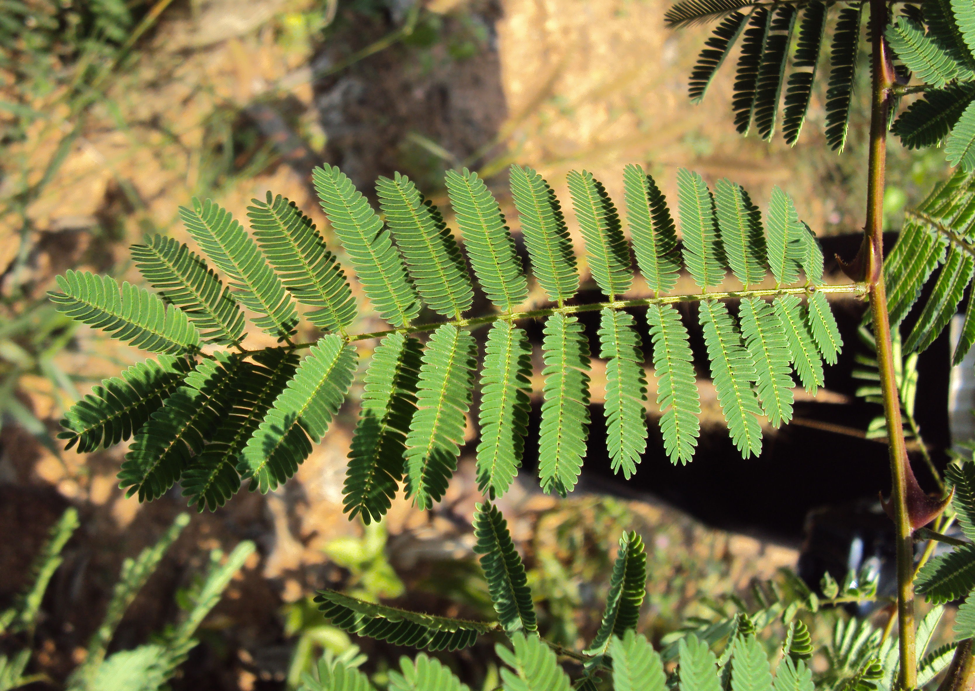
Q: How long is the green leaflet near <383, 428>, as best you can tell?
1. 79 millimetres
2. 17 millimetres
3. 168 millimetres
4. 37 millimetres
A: 4
